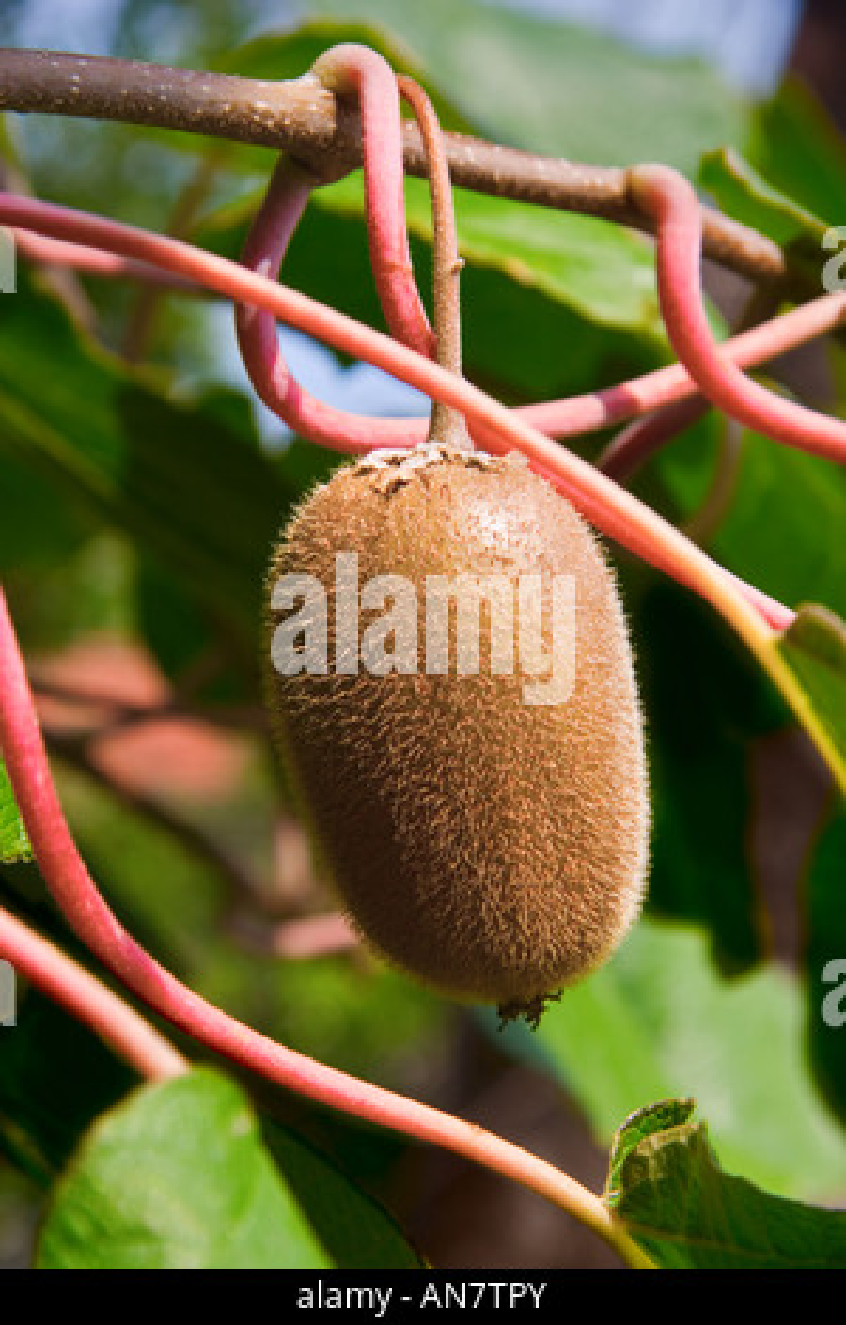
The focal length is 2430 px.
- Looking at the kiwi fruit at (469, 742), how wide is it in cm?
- 4.3 centimetres
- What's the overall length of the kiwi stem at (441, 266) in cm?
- 4.4 centimetres
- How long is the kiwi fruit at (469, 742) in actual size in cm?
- 7.0 centimetres
